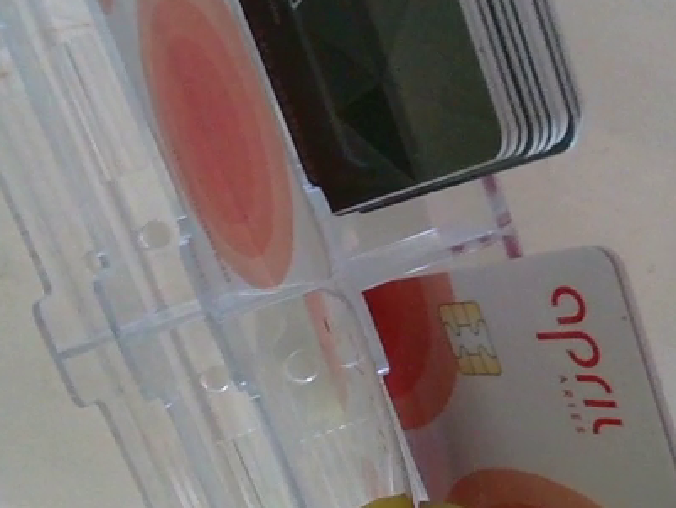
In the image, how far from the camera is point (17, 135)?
184 mm

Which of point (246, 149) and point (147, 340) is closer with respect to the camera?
point (246, 149)

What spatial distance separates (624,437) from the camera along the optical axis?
75 millimetres

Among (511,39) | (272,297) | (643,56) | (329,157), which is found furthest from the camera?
(643,56)

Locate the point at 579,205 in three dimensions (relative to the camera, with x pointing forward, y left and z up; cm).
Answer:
(17.9, -6.7, 1.4)

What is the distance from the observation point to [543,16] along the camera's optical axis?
64 millimetres

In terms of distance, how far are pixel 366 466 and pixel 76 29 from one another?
13.7 cm

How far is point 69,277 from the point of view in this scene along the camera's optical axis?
18.7 centimetres

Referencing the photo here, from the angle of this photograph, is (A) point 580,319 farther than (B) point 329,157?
No

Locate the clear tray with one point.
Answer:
(177, 399)

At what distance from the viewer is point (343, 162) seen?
0.312 ft

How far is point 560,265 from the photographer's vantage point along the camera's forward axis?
7.5 cm

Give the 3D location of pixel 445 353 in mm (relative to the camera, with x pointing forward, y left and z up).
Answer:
(98, -16, -15)

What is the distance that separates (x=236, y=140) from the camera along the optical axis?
101 millimetres

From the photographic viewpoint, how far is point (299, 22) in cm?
9.2

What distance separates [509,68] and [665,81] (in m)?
0.135

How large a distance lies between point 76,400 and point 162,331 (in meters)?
0.032
